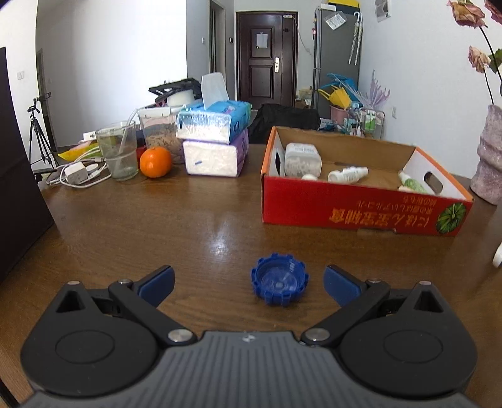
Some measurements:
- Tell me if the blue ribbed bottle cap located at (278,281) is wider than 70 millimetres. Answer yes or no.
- No.
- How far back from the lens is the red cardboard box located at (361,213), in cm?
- That's 27.7 centimetres.
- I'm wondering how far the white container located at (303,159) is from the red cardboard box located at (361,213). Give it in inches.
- ~6.4 inches
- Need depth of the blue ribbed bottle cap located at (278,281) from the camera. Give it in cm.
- About 22.4 centimetres from the camera.
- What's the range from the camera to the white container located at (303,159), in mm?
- Somewhere near 402 millimetres.
